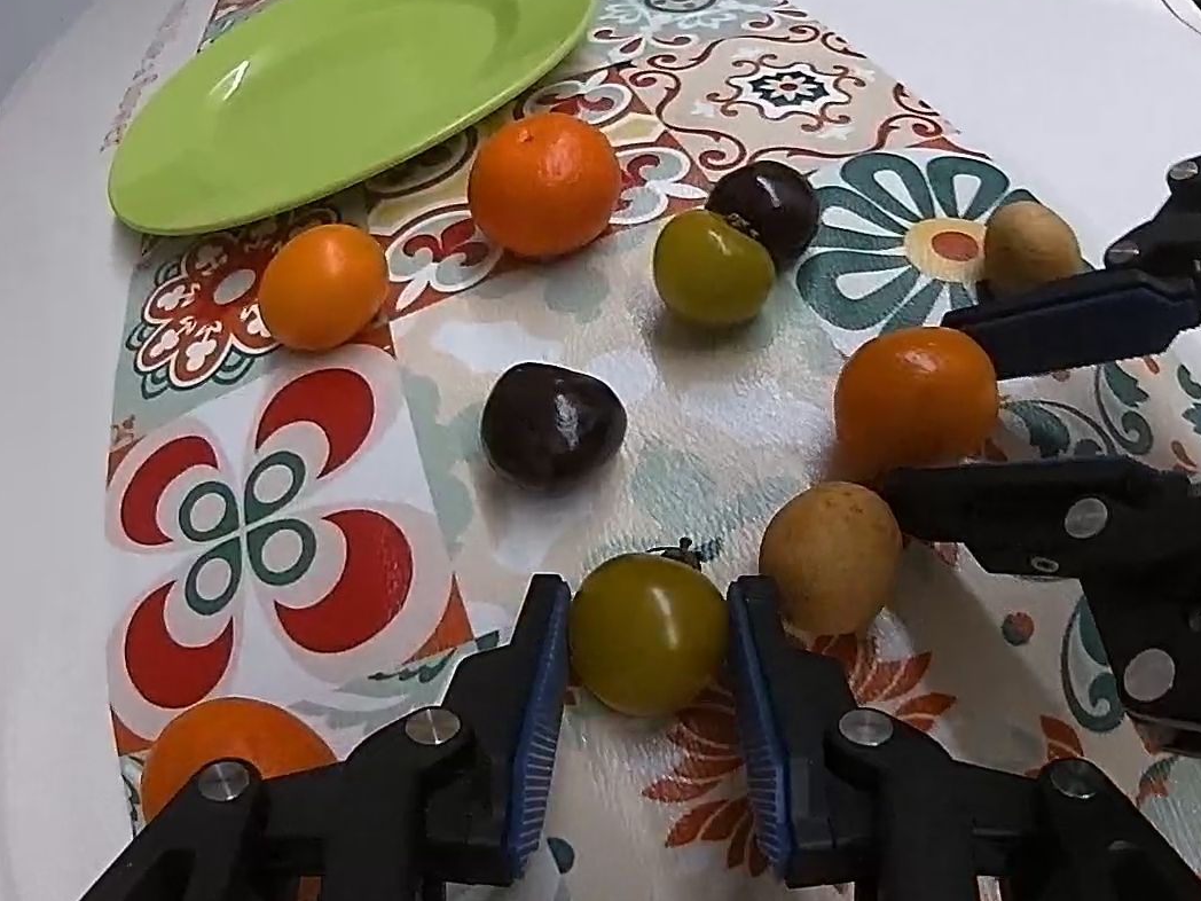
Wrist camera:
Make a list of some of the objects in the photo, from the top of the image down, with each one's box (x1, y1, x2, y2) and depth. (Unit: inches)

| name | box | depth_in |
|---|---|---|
| dark purple fruit | [706, 160, 819, 273] | 6.5 |
| dark purple fruit | [480, 362, 627, 488] | 5.3 |

